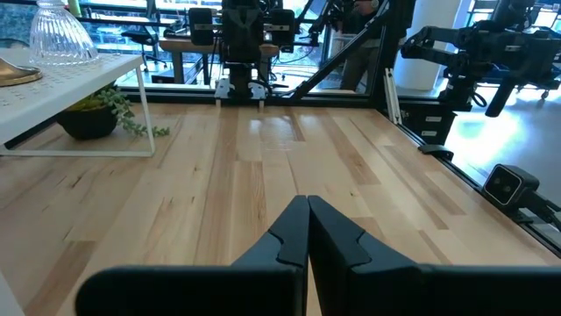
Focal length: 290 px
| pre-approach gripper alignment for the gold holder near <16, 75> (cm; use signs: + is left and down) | (24.3, -4.2) |
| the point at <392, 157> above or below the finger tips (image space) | above |
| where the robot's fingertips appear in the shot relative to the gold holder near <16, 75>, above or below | below |
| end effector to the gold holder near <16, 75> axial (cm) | 15.9 |
